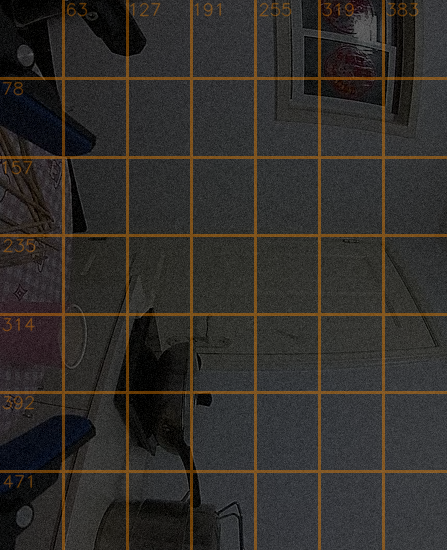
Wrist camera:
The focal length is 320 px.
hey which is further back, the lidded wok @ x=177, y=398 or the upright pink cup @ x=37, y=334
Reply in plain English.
the lidded wok
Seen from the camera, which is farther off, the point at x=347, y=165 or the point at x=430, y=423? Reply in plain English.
I'd go with the point at x=347, y=165.
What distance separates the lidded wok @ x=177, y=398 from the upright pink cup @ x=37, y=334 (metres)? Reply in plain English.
0.44 meters
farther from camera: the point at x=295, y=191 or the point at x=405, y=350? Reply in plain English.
The point at x=295, y=191 is further.
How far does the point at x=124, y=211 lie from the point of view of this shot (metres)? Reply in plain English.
Depth: 1.89 meters.
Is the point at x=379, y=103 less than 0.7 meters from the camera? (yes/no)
No
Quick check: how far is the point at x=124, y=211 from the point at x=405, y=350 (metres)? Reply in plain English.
It comes to 1.71 meters.
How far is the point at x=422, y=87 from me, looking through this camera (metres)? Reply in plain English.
Roughly 1.39 meters from the viewpoint.
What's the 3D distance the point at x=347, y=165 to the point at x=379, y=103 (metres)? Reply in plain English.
0.46 meters
